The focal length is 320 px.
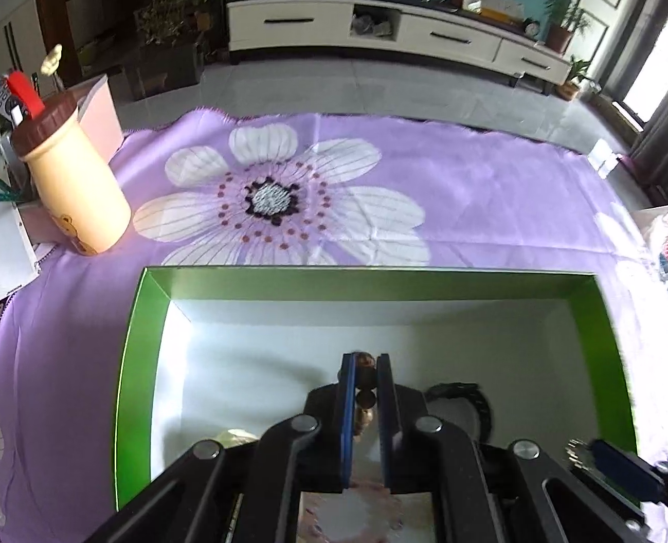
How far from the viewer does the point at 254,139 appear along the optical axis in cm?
31.2

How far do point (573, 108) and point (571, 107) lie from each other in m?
0.020

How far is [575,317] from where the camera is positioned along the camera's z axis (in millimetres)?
175

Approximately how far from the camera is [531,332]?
8.22 inches

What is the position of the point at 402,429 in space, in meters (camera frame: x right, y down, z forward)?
(0.018, 0.043, 0.077)

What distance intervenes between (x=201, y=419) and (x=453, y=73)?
1.957 m

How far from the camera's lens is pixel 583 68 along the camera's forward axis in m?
1.400

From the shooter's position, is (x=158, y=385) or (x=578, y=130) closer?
(x=158, y=385)

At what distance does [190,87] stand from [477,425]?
1.662m

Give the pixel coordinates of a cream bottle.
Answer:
(73, 191)

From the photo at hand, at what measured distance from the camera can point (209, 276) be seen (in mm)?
151

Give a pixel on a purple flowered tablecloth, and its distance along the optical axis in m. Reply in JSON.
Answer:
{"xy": [467, 203], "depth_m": 0.281}

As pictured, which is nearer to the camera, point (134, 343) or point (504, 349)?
point (134, 343)

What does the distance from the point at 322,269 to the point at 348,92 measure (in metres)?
1.332

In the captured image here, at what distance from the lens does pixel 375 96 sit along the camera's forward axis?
1216mm

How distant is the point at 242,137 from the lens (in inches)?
12.37

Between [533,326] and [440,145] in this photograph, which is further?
[440,145]

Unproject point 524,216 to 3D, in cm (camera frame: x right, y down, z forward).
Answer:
(19.5, -5.9, 28.1)

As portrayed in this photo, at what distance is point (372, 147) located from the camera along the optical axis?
0.313 metres
